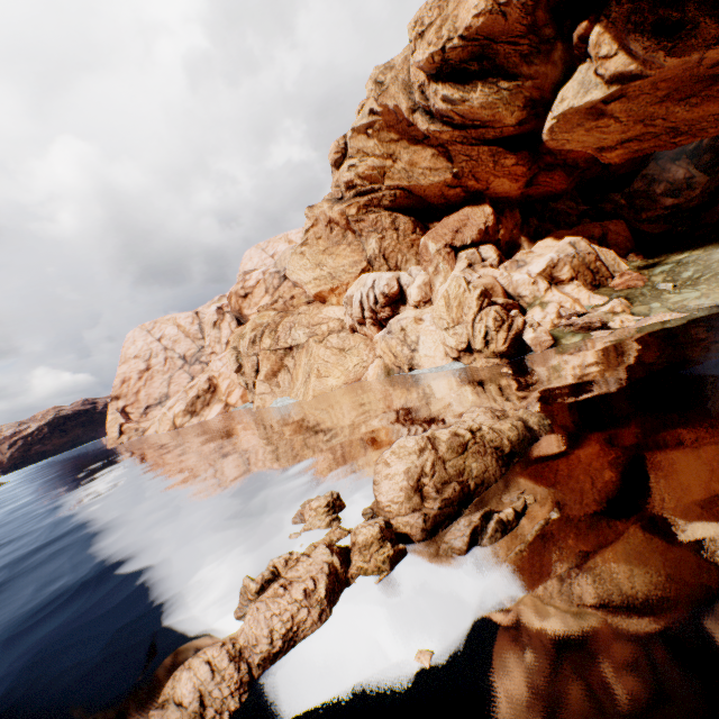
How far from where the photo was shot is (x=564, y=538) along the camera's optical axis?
962 centimetres

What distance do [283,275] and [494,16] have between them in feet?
191

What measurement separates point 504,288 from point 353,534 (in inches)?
1267

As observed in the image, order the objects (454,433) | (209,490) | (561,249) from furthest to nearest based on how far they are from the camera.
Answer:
(561,249) → (209,490) → (454,433)

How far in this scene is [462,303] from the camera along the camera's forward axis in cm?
3238

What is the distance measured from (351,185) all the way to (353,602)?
49597 millimetres

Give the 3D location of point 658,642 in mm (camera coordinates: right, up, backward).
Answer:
(5404, -5099, -6488)

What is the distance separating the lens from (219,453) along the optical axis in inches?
1379

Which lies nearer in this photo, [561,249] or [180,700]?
[180,700]

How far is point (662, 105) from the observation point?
26.0 meters

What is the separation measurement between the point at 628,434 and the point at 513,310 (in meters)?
21.2

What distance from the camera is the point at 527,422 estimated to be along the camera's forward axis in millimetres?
15938

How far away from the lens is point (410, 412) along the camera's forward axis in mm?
25938

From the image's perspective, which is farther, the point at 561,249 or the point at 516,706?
the point at 561,249

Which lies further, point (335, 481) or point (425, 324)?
point (425, 324)

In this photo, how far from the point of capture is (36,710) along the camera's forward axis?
10172mm

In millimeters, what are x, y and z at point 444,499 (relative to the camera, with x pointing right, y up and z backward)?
(2840, -4684, -12039)

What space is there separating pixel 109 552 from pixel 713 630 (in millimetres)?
24910

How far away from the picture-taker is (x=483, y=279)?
37.5 meters

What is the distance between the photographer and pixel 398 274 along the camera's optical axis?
4897cm

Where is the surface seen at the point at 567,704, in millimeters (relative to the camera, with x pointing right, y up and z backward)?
(3508, -5814, -6051)

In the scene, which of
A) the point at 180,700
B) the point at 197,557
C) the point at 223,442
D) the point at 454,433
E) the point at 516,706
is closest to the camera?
the point at 516,706

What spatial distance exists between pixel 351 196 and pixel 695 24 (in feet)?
120
